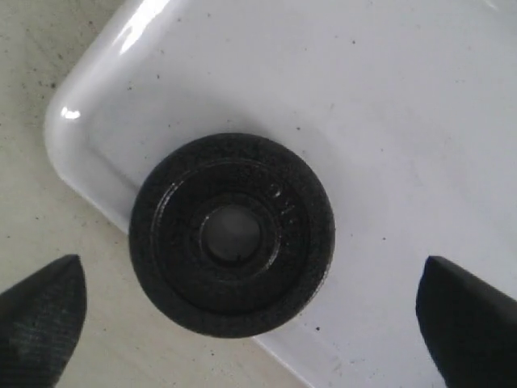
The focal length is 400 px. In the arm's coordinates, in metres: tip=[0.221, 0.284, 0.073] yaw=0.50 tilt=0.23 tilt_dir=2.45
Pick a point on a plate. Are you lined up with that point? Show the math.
Plate: pixel (231, 234)
Spot straight below the gripper: (265, 228)
Error right in the image: about -0.017 m
Error up in the image: about -0.007 m
Image right, in the arm's axes = (cos(yaw), sin(yaw)) = (cos(0.50), sin(0.50)) = (0.878, 0.479)
Image up, in the arm's axes = (-sin(yaw), cos(yaw)) = (-0.479, 0.878)
Move = error right * image right + error up * image up = -0.017 * (0.878, 0.479) + (-0.007) * (-0.479, 0.878) = (-0.012, -0.014) m
New position = tip + move = (0.221, 0.284) + (-0.012, -0.014) = (0.209, 0.270) m
Distance to move = sqrt((-0.012)^2 + (-0.014)^2) = 0.018 m
Lined up (within 0.02 m)? 0.018 < 0.02, so yes
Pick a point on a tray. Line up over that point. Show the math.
Tray: pixel (388, 105)
Spot straight below the gripper: (265, 228)
Error right in the image: about 0.056 m
Error up in the image: about 0.057 m
Image right, in the arm's axes = (cos(yaw), sin(yaw)) = (cos(0.50), sin(0.50)) = (0.878, 0.479)
Image up, in the arm's axes = (-sin(yaw), cos(yaw)) = (-0.479, 0.878)
Move = error right * image right + error up * image up = 0.056 * (0.878, 0.479) + 0.057 * (-0.479, 0.878) = (0.022, 0.077) m
New position = tip + move = (0.221, 0.284) + (0.022, 0.077) = (0.243, 0.361) m
Distance to move = sqrt(0.022^2 + 0.077^2) = 0.080 m
Already lined up (within 0.02 m)? 0.080 >= 0.02, so no
